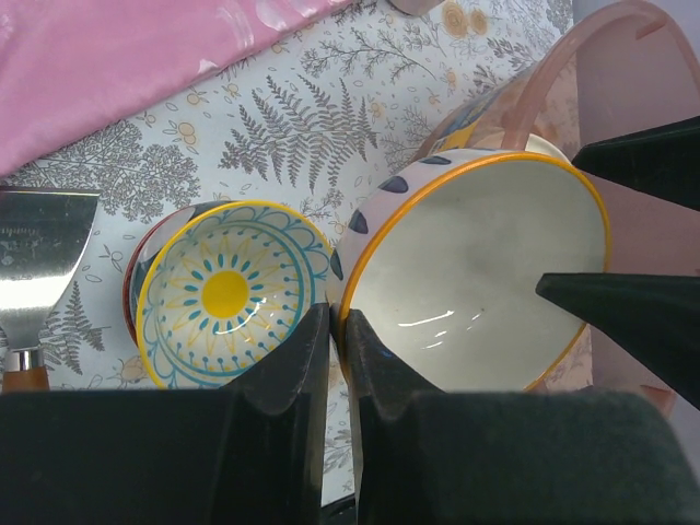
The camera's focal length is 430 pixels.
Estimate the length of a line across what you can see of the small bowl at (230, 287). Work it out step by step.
True size ≈ 11.4 cm
Edge pixels: (146, 369), (300, 215)
Apparent size = √((300 - 146)² + (369 - 215)²) = 218 px
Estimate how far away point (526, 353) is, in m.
0.183
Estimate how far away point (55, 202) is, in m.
0.270
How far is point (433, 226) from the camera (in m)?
0.169
